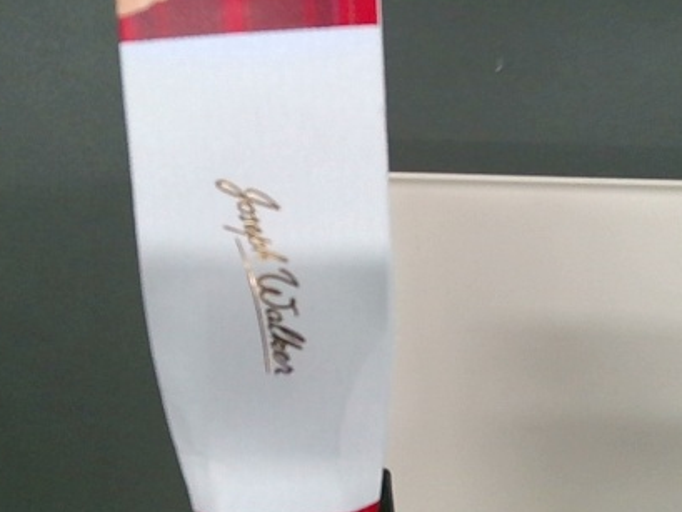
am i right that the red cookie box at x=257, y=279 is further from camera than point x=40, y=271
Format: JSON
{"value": false}
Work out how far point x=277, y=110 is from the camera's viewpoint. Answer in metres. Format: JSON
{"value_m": 0.098}
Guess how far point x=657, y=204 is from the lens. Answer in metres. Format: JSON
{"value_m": 0.392}
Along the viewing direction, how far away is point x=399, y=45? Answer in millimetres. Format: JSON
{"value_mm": 375}
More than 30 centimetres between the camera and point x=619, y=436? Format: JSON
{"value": true}
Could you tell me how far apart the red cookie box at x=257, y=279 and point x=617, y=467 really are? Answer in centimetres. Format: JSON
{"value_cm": 39.4}
